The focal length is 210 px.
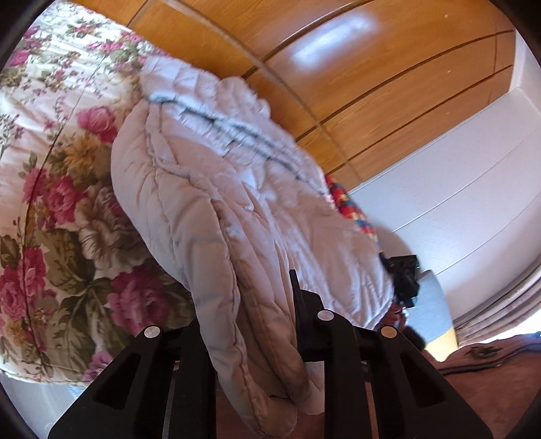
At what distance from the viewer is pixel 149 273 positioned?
5.82 inches

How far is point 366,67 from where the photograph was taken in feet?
1.780

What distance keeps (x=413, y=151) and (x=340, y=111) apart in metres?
0.800

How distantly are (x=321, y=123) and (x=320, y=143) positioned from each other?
12.4 cm

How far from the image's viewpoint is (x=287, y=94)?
62.3 centimetres

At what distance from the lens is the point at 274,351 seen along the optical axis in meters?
0.073

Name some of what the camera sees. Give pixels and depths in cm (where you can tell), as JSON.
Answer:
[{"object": "white wall", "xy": [473, 169]}, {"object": "colourful cloth", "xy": [348, 202], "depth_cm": 90.7}, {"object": "pale lilac quilted garment", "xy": [216, 189]}, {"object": "floral bedspread", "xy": [57, 216]}]

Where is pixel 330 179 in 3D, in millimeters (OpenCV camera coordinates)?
(286, -217, 937)

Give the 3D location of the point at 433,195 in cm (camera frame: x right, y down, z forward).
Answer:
(113.1, -20.7, 110.8)

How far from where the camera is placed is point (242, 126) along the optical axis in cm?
34.6

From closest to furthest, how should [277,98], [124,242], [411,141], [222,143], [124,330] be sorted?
[124,330] → [124,242] → [222,143] → [277,98] → [411,141]

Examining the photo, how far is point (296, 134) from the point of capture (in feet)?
2.675

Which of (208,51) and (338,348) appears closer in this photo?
(338,348)

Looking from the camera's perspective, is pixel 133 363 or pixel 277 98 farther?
pixel 277 98

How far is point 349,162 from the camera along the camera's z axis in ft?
3.585

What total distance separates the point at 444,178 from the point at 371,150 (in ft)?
2.111

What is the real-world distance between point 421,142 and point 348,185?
63.0 centimetres

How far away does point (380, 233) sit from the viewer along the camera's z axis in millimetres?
1336
